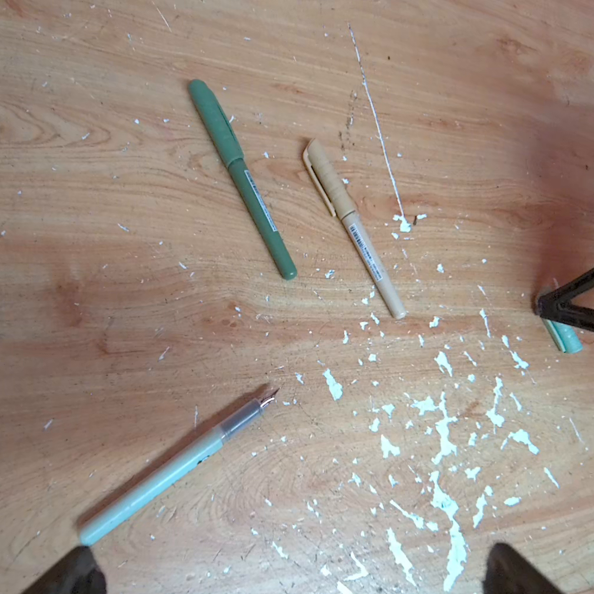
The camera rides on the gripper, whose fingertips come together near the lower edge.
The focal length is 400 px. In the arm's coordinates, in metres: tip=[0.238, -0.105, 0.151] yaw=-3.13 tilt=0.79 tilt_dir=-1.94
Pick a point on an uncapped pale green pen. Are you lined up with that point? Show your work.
Uncapped pale green pen: at (179, 468)
Going straight down, the gripper lands at: (194, 501)
Error right in the image: about -0.011 m
Error up in the image: about 0.017 m
Image right, in the arm's axes = (cos(yaw), sin(yaw)) = (cos(-3.13), sin(-3.13)) = (-1.000, -0.012)
Image up, in the arm's axes = (-sin(yaw), cos(yaw)) = (0.012, -1.000)
Move = error right * image right + error up * image up = -0.011 * (-1.000, -0.012) + 0.017 * (0.012, -1.000) = (0.011, -0.017) m
Goal = tip + move = (0.238, -0.105) + (0.011, -0.017) = (0.249, -0.122) m
Distance to move = sqrt(0.011^2 + (-0.017)^2) = 0.02025 m
Lined up (within 0.02 m)? 0.02025 >= 0.02, so no
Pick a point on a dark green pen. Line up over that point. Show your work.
Dark green pen: at (243, 177)
Going straight down, the gripper lands at: (194, 501)
Error right in the image: about 0.021 m
Error up in the image: about 0.191 m
Image right, in the arm's axes = (cos(yaw), sin(yaw)) = (cos(-3.13), sin(-3.13)) = (-1.000, -0.012)
Image up, in the arm's axes = (-sin(yaw), cos(yaw)) = (0.012, -1.000)
Move = error right * image right + error up * image up = 0.021 * (-1.000, -0.012) + 0.191 * (0.012, -1.000) = (-0.019, -0.191) m
Goal = tip + move = (0.238, -0.105) + (-0.019, -0.191) = (0.219, -0.296) m
Distance to move = sqrt((-0.019)^2 + (-0.191)^2) = 0.192 m
Lined up before moving (within 0.02 m)? 0.192 >= 0.02, so no
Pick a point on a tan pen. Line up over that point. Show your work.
Tan pen: at (355, 229)
Going straight down, the gripper lands at: (194, 501)
Error right in the image: about 0.105 m
Error up in the image: about 0.171 m
Image right, in the arm's axes = (cos(yaw), sin(yaw)) = (cos(-3.13), sin(-3.13)) = (-1.000, -0.012)
Image up, in the arm's axes = (-sin(yaw), cos(yaw)) = (0.012, -1.000)
Move = error right * image right + error up * image up = 0.105 * (-1.000, -0.012) + 0.171 * (0.012, -1.000) = (-0.103, -0.172) m
Goal = tip + move = (0.238, -0.105) + (-0.103, -0.172) = (0.135, -0.277) m
Distance to move = sqrt((-0.103)^2 + (-0.172)^2) = 0.200 m
Lined up before moving (within 0.02 m)? 0.200 >= 0.02, so no
